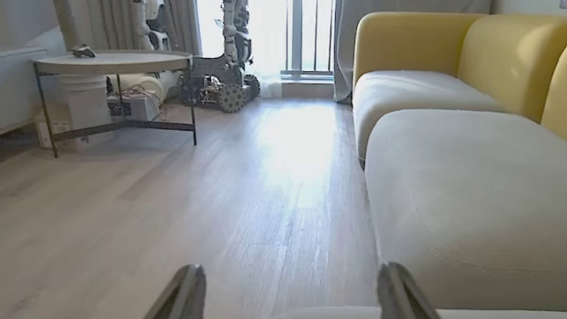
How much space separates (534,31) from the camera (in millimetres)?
1735

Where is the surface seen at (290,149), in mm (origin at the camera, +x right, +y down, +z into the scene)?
(38, -47, 2402)

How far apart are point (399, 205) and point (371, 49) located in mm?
2181

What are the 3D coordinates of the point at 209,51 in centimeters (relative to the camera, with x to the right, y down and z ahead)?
(-63.7, -92.1, 389.2)

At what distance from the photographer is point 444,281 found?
648 mm

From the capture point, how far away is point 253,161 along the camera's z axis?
7.295ft

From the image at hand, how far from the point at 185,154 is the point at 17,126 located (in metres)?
0.862

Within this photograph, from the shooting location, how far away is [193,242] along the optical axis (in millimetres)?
1410

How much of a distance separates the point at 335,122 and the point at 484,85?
3.376 feet

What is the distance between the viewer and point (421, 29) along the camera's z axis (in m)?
2.792

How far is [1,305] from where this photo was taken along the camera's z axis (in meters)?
1.098

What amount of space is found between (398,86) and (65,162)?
66.21 inches

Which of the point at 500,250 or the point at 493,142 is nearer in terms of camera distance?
the point at 500,250

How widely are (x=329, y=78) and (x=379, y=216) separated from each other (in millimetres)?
2947

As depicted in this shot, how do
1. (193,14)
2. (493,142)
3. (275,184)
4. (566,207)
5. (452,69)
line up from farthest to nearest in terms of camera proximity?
(193,14)
(452,69)
(275,184)
(493,142)
(566,207)

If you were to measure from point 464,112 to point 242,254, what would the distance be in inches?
36.52

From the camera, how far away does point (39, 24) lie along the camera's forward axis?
2958 millimetres

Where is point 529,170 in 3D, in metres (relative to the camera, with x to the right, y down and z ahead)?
(0.547, 0.025, 0.967)

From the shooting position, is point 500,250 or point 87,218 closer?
point 500,250

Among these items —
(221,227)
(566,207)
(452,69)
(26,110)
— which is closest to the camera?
(566,207)

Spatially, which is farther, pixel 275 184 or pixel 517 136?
pixel 275 184

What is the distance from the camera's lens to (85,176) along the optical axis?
2.037 metres

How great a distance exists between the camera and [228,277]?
1.210 metres
